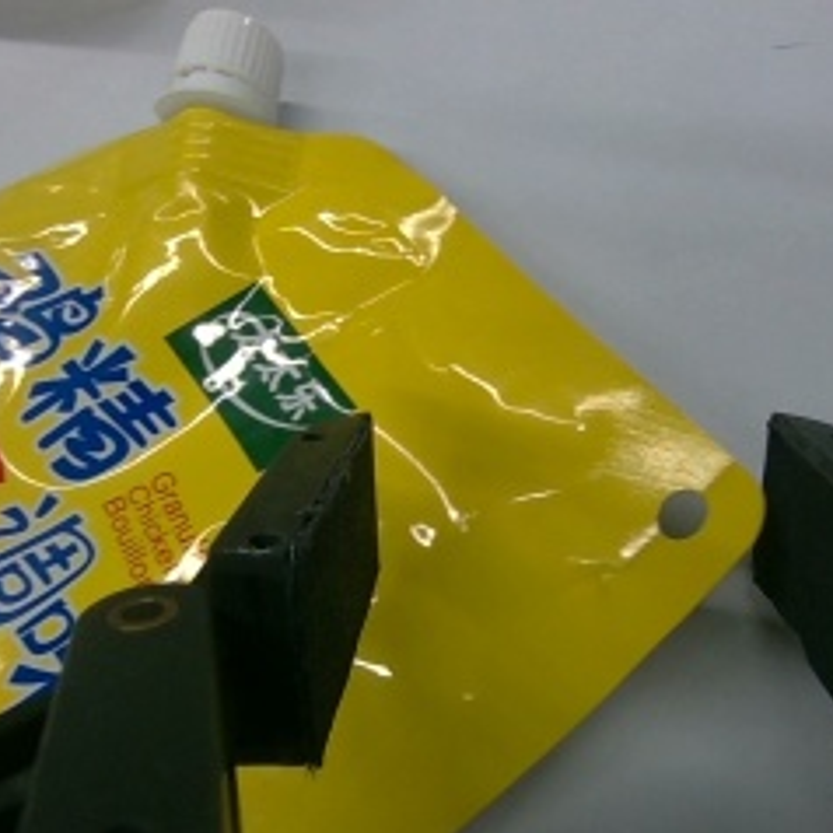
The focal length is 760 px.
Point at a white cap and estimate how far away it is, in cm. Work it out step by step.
Pixel: (229, 71)
Endpoints: (178, 63), (283, 67)
Apparent size = sqrt((283 - 178)^2 + (67 - 63)^2) = 105 px
Real size ≈ 1.9 cm
Depth = focal length * real size / apparent size = 760 * 1.9 / 105 = 13.8 cm
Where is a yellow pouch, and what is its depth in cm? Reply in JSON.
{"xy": [47, 376], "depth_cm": 12.8}
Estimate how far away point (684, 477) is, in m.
0.096
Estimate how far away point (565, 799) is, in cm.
10.4
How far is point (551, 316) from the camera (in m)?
0.122
